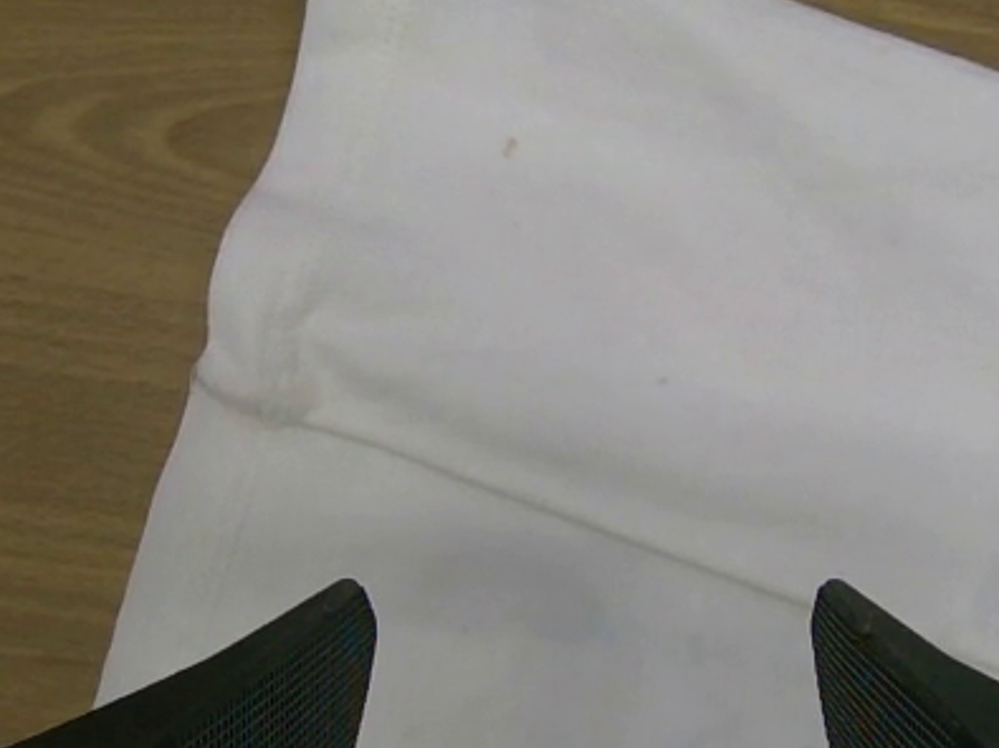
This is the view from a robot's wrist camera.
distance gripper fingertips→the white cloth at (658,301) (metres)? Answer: 0.096 metres
